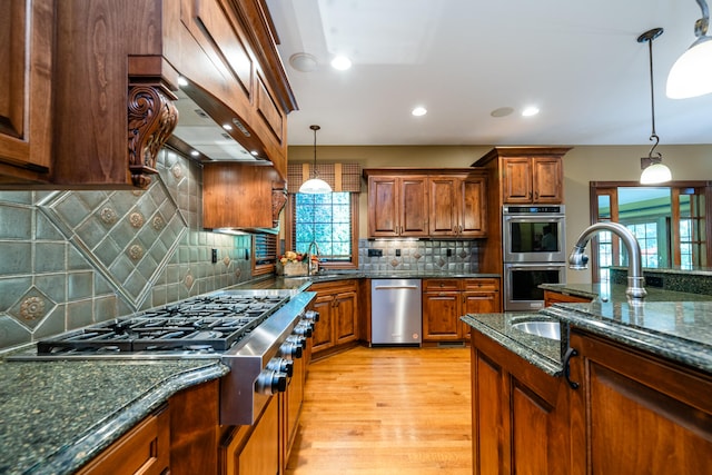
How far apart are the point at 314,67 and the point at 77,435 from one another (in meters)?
2.48

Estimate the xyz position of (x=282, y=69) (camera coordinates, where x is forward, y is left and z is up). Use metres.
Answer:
(1.68, 0.41, 0.93)

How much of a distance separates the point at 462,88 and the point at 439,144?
1.52 metres

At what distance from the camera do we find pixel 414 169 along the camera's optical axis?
12.8 feet

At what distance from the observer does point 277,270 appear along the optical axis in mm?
3828

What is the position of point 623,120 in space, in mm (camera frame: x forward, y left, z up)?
(3473, -3077, 1344)

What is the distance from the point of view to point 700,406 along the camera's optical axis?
54 cm

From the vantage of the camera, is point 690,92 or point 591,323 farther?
point 690,92

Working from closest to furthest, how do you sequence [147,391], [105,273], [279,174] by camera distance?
[147,391]
[105,273]
[279,174]

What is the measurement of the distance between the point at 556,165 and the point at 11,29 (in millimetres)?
4343

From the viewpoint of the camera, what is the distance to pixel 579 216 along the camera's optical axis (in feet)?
14.0

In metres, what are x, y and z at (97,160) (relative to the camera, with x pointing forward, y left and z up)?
(0.73, 0.63, 0.19)

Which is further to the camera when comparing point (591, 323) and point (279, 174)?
point (279, 174)

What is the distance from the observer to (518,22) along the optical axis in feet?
6.26

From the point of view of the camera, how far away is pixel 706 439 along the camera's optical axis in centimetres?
54

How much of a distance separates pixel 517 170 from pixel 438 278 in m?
1.59

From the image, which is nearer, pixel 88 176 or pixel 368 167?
pixel 88 176

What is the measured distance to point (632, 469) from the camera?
2.23 ft

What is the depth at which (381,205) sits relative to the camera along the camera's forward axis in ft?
12.8

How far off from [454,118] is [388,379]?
281 cm

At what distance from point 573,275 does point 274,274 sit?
13.3 feet

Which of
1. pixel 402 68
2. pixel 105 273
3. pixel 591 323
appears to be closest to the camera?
pixel 591 323

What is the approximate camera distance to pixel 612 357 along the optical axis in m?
0.72
